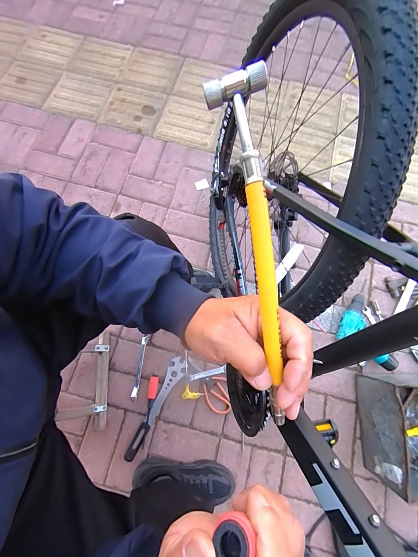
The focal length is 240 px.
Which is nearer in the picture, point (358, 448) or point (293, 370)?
point (293, 370)

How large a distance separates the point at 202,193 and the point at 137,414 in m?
0.793

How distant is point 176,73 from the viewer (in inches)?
42.73

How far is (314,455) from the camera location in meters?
0.362

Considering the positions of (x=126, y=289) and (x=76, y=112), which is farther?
(x=76, y=112)

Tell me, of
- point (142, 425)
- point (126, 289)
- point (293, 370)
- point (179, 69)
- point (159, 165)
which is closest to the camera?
point (293, 370)

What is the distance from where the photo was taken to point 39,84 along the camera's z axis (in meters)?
0.999

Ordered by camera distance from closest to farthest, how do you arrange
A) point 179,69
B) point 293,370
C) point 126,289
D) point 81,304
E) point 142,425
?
point 293,370 < point 126,289 < point 81,304 < point 142,425 < point 179,69

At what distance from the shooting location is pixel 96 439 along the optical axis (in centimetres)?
72.9

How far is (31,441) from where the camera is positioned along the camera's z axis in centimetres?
24.6

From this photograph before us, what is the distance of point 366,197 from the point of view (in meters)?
0.280

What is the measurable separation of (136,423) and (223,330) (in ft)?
2.320

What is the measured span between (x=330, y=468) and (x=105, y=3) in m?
1.564

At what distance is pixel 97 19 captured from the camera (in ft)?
3.224

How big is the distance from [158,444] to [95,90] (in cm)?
136.4

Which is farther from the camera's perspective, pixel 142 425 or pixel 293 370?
pixel 142 425

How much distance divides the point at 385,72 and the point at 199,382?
0.785m

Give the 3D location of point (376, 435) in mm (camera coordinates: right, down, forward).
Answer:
(457, 428, 666)

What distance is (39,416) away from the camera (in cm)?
25.6

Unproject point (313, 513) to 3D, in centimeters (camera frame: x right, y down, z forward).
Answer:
(29.6, 66.4, 69.1)

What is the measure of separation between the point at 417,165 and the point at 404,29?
0.913 meters

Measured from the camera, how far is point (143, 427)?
0.734 m

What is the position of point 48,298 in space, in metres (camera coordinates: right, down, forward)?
(-0.185, 0.023, 0.282)
